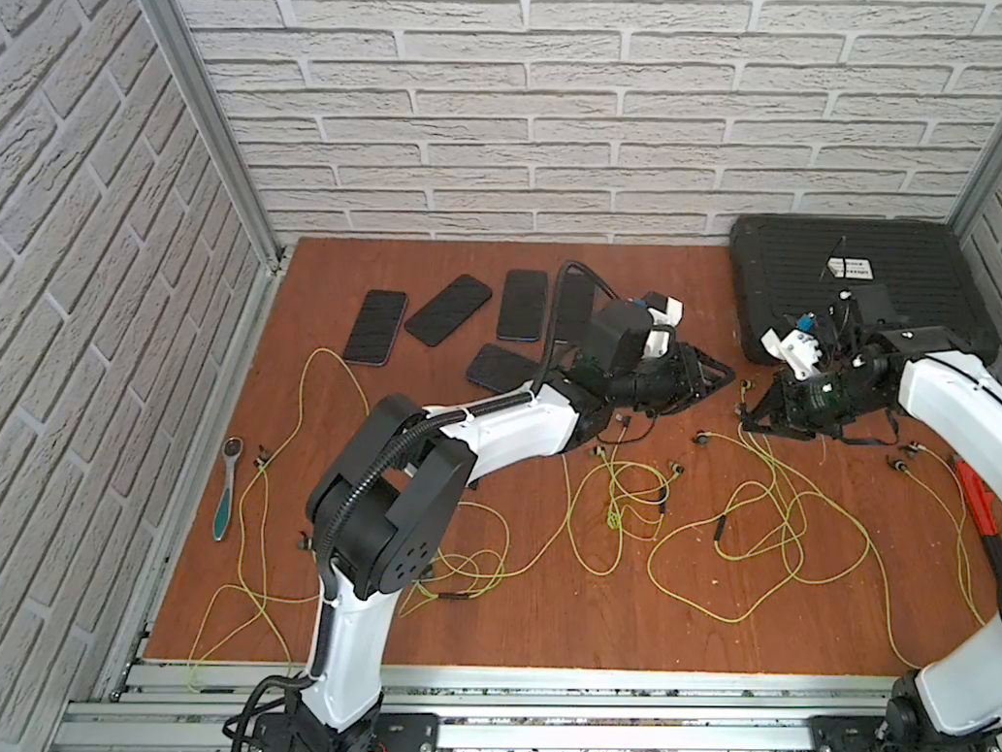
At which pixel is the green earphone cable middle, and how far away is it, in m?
(618, 497), 0.930 m
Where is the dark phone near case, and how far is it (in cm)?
(574, 293), 118.6 cm
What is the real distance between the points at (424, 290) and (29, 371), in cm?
57.0
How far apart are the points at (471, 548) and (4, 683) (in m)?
0.483
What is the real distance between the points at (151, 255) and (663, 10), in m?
0.749
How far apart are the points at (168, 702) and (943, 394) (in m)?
0.898
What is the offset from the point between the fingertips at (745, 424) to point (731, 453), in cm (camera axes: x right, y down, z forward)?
0.9, 5.7, 11.3
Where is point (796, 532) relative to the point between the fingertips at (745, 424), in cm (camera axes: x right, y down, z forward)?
7.6, 14.6, 3.8
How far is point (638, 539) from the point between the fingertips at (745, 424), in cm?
20.1
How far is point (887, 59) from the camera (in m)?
0.992
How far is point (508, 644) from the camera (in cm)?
83.2
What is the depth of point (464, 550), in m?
0.903
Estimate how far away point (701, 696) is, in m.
0.820
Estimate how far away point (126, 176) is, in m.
0.863
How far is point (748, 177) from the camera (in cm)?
116.0
